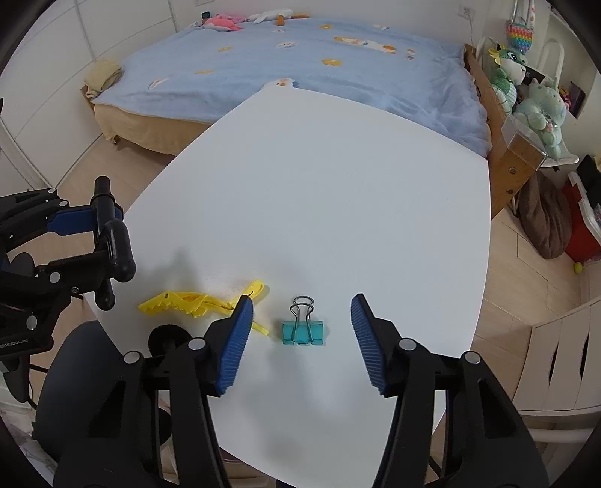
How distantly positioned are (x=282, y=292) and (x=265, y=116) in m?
0.22

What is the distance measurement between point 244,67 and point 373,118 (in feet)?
1.67

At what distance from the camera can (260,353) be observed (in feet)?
0.45

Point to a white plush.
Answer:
[269,14]

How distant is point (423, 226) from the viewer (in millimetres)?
175

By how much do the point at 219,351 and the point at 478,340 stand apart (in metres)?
0.80

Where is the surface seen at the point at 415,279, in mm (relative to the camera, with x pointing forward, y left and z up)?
(154, -85, -27)

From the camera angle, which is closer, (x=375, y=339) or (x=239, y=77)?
(x=375, y=339)

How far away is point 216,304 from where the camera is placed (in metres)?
0.15

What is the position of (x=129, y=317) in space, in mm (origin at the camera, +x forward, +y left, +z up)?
(148, 145, -63)

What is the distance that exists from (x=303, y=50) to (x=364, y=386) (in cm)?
91.3

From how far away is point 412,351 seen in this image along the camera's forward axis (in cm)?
6.9

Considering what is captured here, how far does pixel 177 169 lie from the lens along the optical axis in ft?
0.73

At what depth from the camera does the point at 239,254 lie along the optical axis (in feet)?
0.56

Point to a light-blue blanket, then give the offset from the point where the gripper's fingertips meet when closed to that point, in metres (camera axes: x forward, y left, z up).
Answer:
[300, 63], offset (0.390, 0.000, 0.555)

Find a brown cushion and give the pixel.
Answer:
(544,217)

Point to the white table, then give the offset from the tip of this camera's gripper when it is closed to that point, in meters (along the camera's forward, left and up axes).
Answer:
[319, 180], offset (0.071, -0.016, 0.092)

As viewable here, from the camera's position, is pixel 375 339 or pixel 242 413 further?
pixel 242 413

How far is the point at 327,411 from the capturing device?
4.62 inches

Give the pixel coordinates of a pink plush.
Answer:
(222, 21)

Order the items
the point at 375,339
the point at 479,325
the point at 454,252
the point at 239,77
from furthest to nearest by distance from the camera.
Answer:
the point at 479,325 > the point at 239,77 > the point at 454,252 > the point at 375,339

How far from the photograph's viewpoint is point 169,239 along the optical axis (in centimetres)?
18.1
